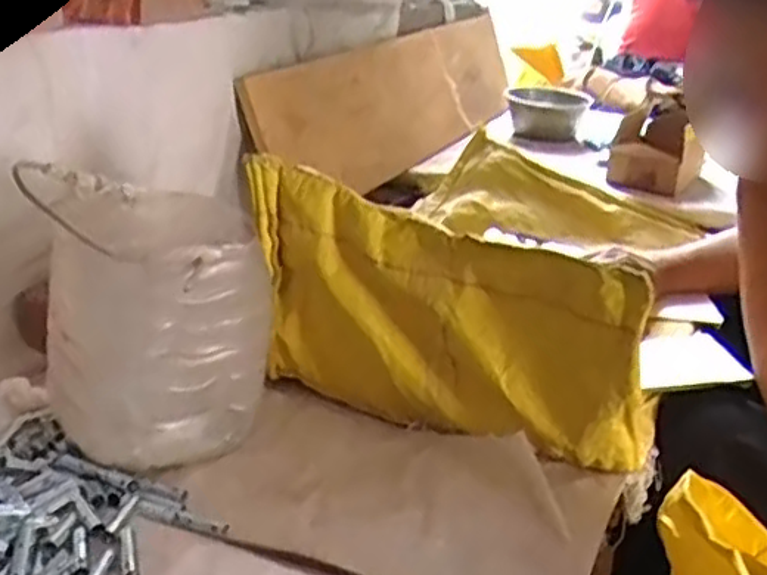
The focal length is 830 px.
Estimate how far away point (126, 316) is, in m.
0.56
